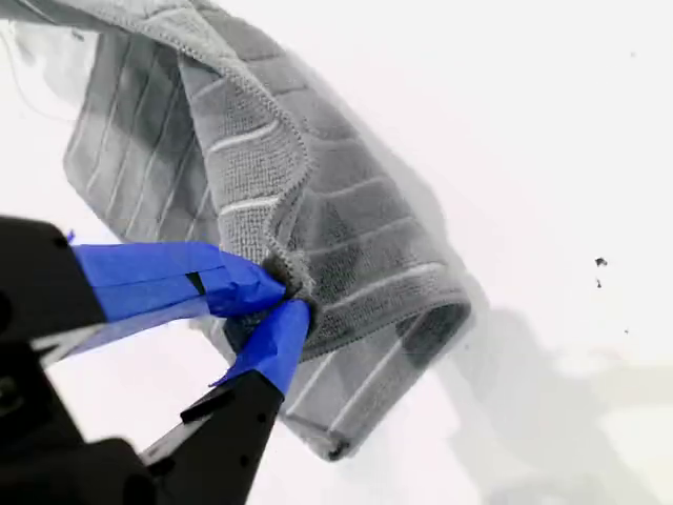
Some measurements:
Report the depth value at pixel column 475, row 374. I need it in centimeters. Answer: 23.1cm
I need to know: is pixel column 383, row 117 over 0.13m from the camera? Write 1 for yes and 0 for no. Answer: 1
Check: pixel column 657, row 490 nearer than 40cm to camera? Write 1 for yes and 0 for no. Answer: 1
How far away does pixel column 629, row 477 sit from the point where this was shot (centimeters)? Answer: 19.6cm
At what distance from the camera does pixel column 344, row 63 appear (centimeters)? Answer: 22.8cm
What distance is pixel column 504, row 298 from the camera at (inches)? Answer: 8.5in
